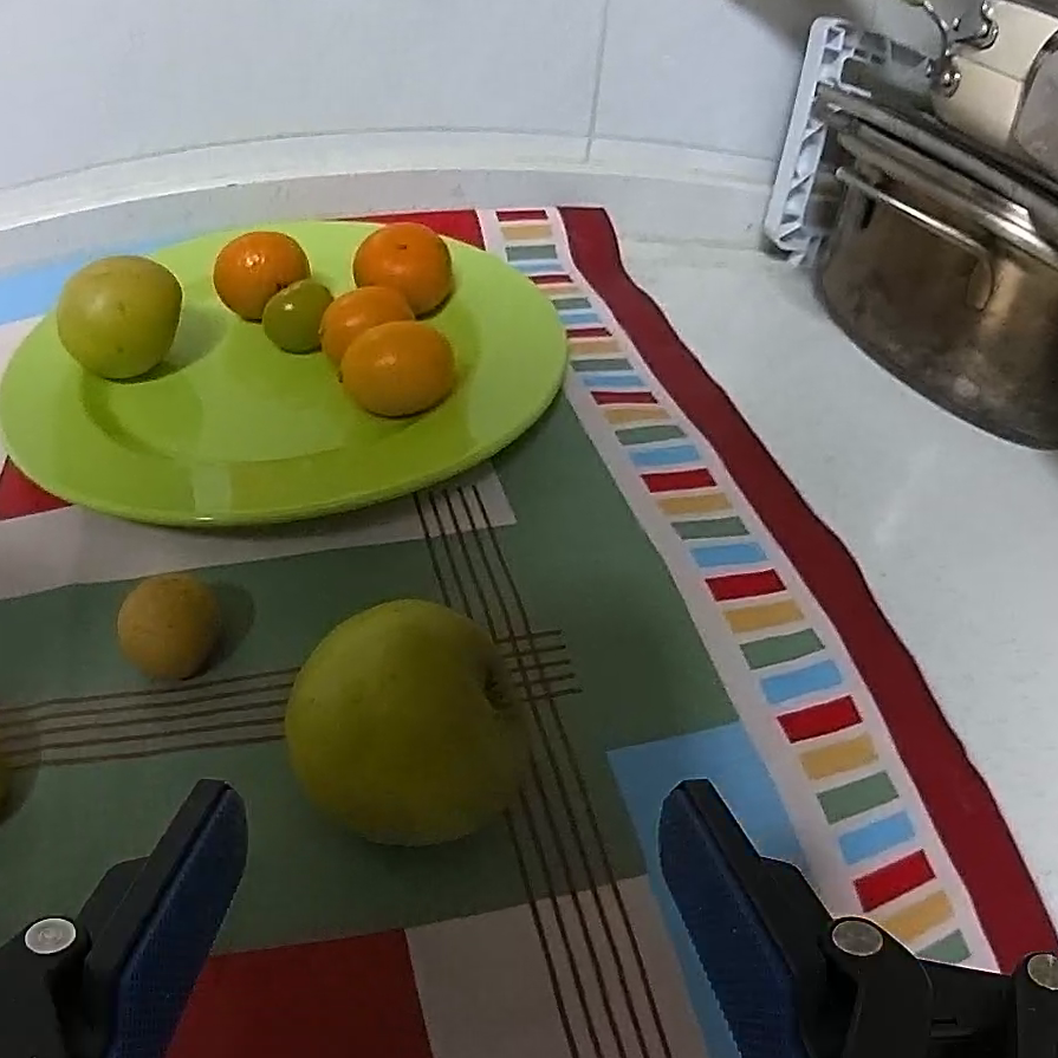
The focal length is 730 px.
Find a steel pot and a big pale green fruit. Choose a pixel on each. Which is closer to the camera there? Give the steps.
Steel pot: pixel (945, 281), depth ~ 26.2 cm
Big pale green fruit: pixel (406, 725), depth ~ 12.5 cm
Comparison: 12.5 < 26.2
Closer: big pale green fruit
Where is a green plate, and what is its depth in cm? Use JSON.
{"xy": [241, 430], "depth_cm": 23.9}
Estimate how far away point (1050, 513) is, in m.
0.26
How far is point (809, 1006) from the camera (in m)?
0.06
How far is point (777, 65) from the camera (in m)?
0.33
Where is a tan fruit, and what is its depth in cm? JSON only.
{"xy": [169, 617], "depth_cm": 16.5}
